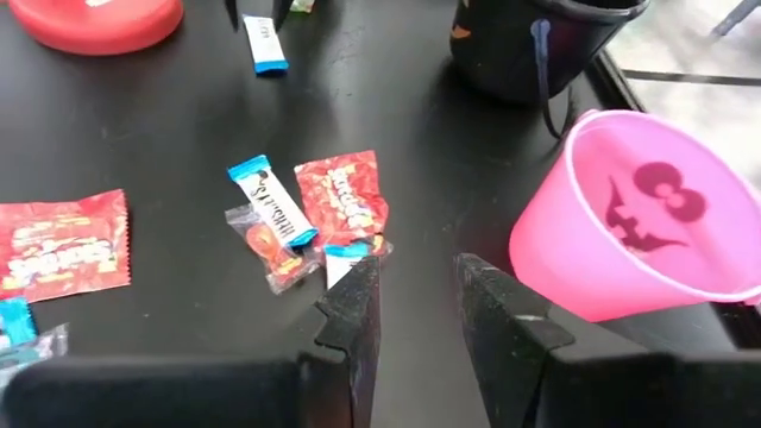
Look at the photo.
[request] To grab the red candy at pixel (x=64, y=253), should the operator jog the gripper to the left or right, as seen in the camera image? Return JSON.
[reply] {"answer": "left"}
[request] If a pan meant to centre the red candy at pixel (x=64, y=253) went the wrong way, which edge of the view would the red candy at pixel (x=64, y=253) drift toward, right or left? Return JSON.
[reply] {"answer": "left"}
